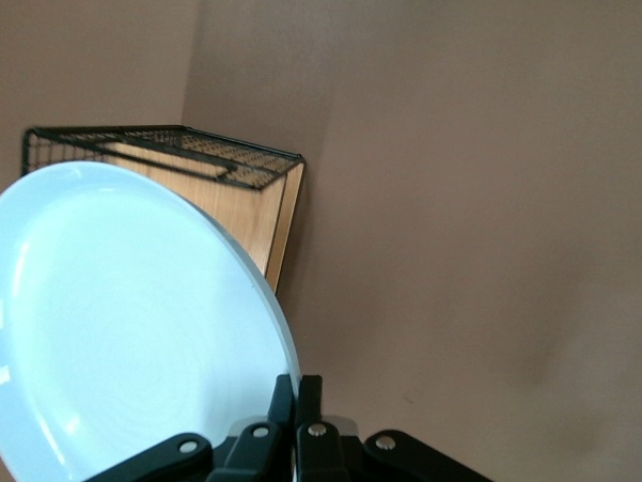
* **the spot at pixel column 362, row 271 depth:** 0.535 meters
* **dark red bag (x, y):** not in the image
